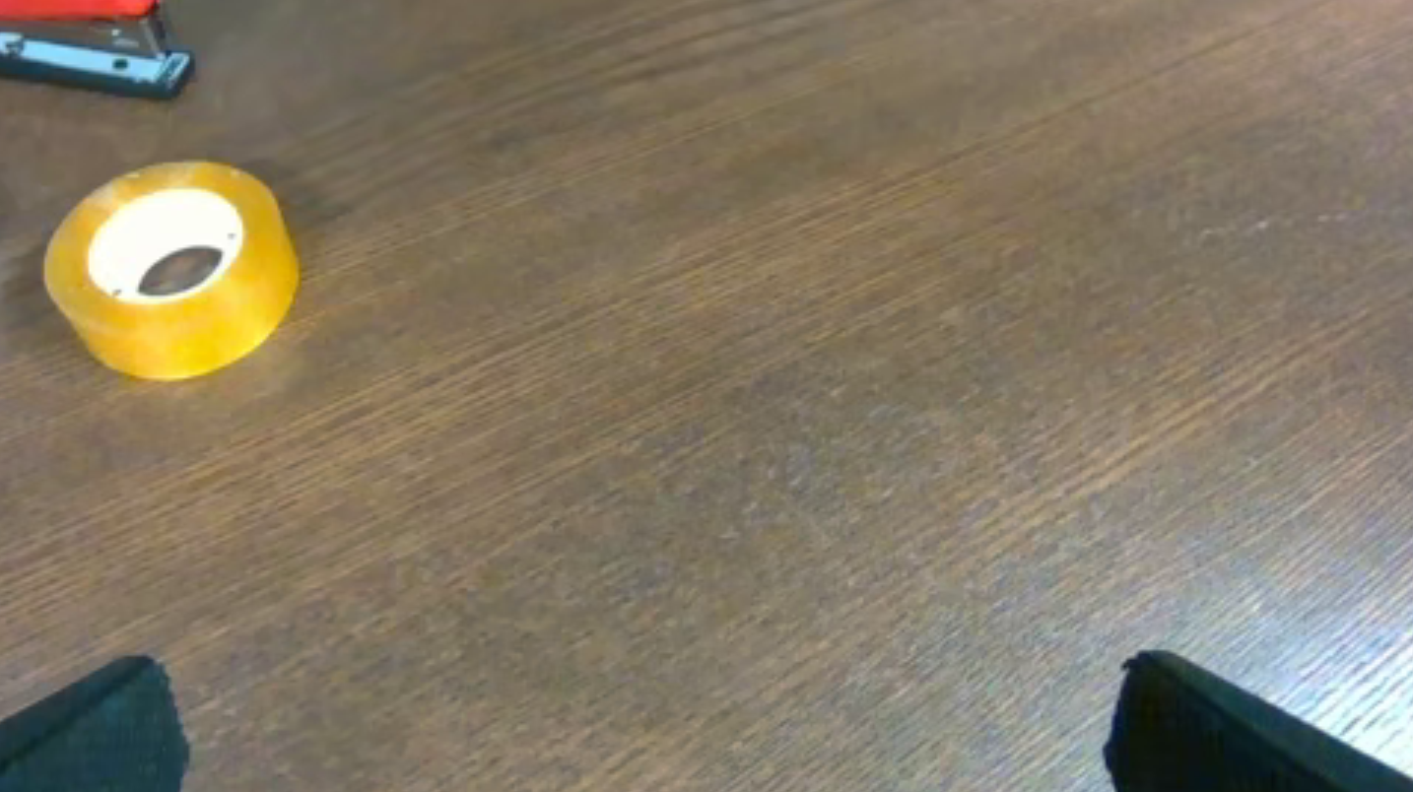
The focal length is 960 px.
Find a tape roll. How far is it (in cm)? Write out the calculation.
Pixel: (167, 302)
Opposite edges: (71, 322), (280, 218)
Apparent size = √((280 - 71)² + (322 - 218)²) = 233 px
Actual size ≈ 5.2 cm
Depth = focal length · actual size / apparent size = 960 · 5.2 / 233 = 21.4 cm
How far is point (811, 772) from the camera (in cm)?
19.1
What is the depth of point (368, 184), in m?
0.270
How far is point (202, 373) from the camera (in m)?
0.233
